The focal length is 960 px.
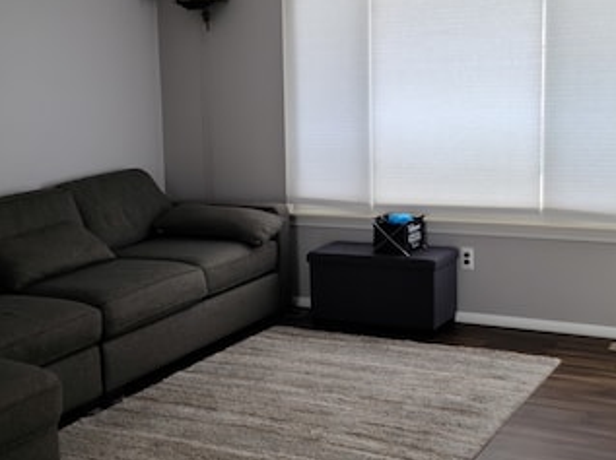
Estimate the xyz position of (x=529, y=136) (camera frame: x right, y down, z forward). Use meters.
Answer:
(1.15, -0.49, 5.06)

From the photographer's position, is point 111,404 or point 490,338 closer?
point 111,404

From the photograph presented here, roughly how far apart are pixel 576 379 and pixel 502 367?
34 centimetres

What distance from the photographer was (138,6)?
5877mm

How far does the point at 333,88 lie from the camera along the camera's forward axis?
555 cm

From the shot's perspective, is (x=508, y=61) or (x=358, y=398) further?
(x=508, y=61)

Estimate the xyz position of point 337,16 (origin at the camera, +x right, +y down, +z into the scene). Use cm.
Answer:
(16, -121, 547)

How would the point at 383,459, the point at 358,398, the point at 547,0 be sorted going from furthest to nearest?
the point at 547,0
the point at 358,398
the point at 383,459

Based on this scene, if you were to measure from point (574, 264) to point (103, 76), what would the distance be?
2.85 metres

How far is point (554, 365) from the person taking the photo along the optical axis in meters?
4.59

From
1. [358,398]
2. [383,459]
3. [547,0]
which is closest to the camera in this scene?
[383,459]

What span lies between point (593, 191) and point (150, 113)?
107 inches

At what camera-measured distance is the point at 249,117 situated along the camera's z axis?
5.84 metres

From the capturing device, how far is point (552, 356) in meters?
4.76

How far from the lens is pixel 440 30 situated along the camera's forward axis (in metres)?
5.19

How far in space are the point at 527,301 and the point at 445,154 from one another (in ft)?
2.98

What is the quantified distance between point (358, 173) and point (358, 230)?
1.08ft

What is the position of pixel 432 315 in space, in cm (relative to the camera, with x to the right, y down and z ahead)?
(64, 44, 502)

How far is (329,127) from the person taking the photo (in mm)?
5613

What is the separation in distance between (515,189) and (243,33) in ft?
6.15

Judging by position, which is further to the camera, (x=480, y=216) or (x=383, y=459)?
(x=480, y=216)

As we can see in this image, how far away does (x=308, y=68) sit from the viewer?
5.61 metres

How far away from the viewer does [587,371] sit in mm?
4511
